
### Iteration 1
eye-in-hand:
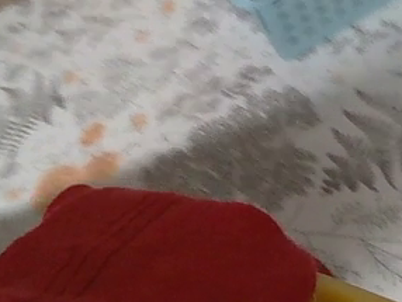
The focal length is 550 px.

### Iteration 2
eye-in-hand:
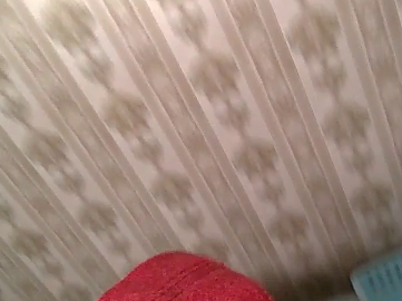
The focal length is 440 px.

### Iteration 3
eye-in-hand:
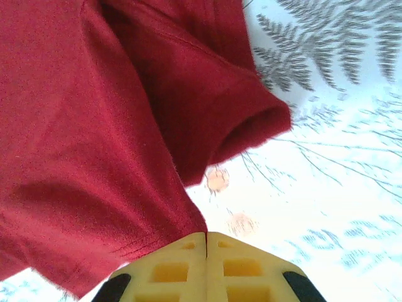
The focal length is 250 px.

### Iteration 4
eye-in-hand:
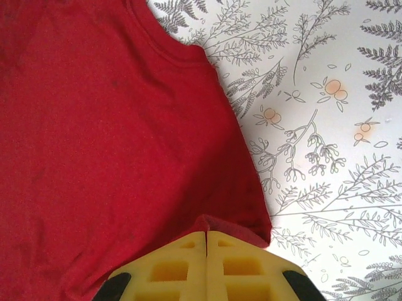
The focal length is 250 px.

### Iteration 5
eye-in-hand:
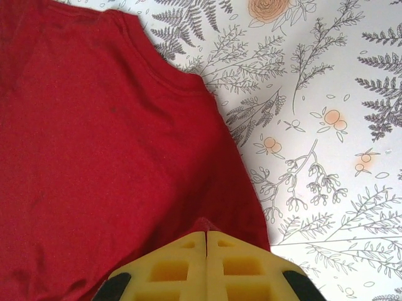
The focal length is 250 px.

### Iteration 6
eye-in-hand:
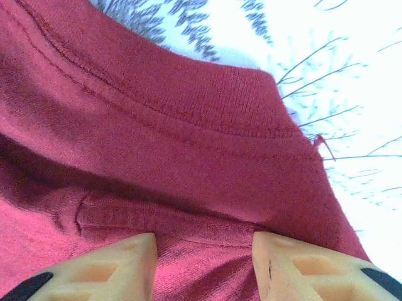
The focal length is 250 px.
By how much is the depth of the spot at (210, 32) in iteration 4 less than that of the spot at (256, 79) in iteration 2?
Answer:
33.0 centimetres
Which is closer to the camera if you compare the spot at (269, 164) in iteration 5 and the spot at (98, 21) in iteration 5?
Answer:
the spot at (269, 164) in iteration 5
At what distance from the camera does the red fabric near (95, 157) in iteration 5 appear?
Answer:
32.6 centimetres
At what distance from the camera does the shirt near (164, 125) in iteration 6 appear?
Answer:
8.5 centimetres
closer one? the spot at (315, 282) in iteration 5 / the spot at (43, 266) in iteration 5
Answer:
the spot at (315, 282) in iteration 5
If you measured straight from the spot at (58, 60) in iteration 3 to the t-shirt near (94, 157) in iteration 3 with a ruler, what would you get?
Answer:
9.0 centimetres
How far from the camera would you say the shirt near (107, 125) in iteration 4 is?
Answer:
32.0 centimetres
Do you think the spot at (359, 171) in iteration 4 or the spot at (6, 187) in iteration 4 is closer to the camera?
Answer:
the spot at (359, 171) in iteration 4
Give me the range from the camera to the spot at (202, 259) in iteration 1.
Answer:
8.3 centimetres
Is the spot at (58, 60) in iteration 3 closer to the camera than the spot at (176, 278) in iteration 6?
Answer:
no
